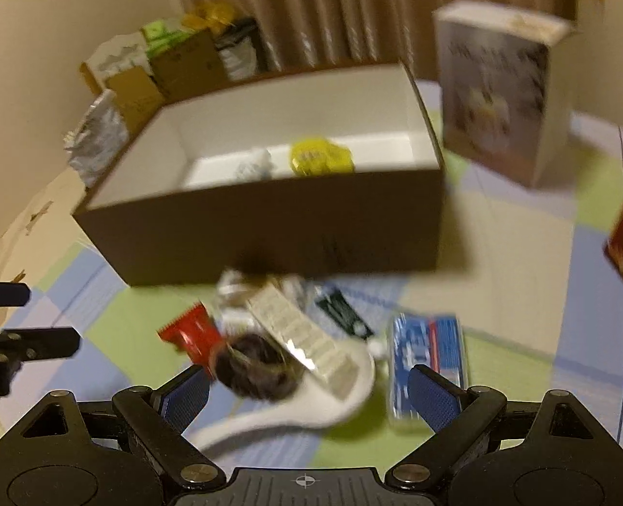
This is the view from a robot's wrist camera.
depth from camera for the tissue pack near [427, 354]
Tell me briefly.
Looks like 23.7 cm.
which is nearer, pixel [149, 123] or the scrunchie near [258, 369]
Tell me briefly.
The scrunchie near [258, 369], by the look of it.
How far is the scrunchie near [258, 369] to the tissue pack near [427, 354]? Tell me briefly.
I get 12.0 cm.
